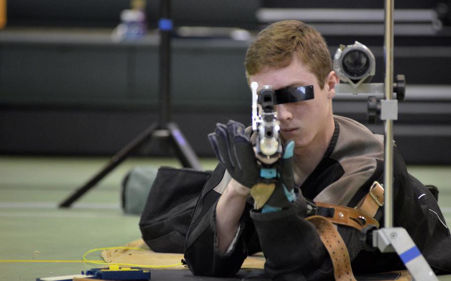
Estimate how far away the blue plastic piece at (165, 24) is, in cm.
932.8
